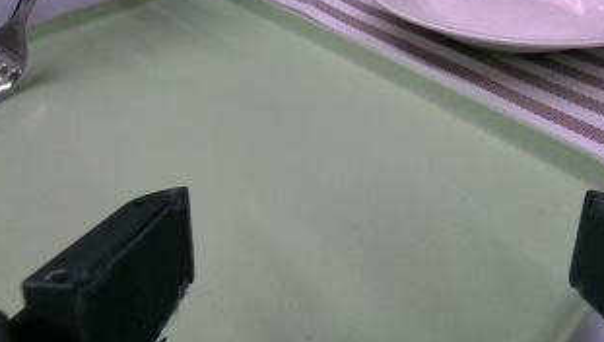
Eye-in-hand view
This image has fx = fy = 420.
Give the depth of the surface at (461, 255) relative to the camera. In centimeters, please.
about 15.6 cm

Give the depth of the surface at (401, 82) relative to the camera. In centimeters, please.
about 23.6 cm

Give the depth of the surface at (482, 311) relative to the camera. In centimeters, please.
about 14.0 cm

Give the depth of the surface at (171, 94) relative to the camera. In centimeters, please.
about 26.1 cm

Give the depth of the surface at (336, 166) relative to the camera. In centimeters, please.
about 20.0 cm

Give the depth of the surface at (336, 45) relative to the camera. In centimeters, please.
about 26.8 cm

